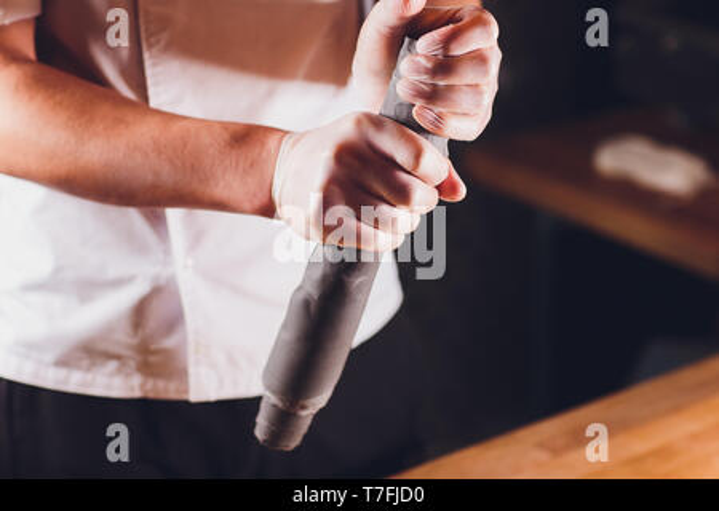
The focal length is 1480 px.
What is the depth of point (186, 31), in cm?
130.4
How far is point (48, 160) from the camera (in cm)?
118.1
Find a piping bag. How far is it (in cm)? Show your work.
Location: (321, 320)
Endpoints: (270, 447), (414, 42)
Size in pixels = sqrt((414 - 270)^2 + (447 - 42)^2) = 430 px
Real size ≈ 33.0 cm
Depth = focal length * real size / size in pixels = 1480 * 33.0 / 430 = 113.6 cm
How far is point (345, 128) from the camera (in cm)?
107.3
